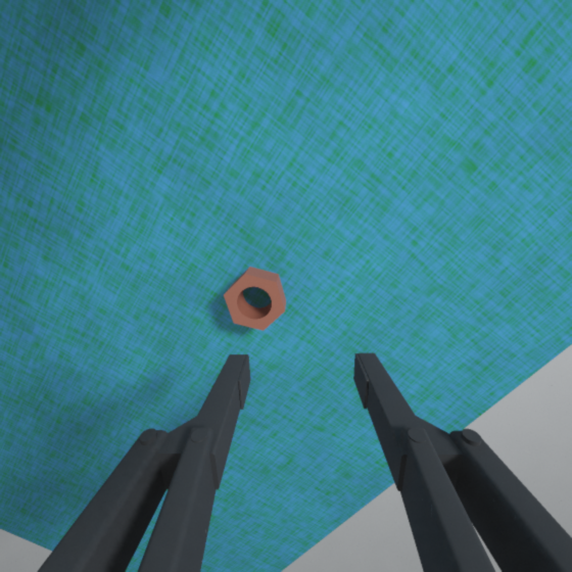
Q: Camera-to-nut seen at (252,313) range? Report lengths in cm. Number only.
A: 19.5
Q: Looking from the camera, how much further away is the spot at pixel (362,536) than the spot at pixel (6,493)? Report lengths in cm. Number only.
A: 109.4
Q: Estimate the distance between the camera and the spot at pixel (504,331). Report lengths in cm. Number only.
A: 20.2
Q: Which lies at the greater depth: the spot at pixel (564,246) or the spot at pixel (205,39)?
A: spot at pixel (564,246)
Q: What is the distance between the spot at pixel (6,493) and the nut seen at (252,313), measured point to point? Report lengths in cm. Number only.
A: 37.2
Q: Estimate the real-world distance between the spot at pixel (248,400) and the spot at pixel (564,246). Report lengths in cm. Number only.
A: 26.8
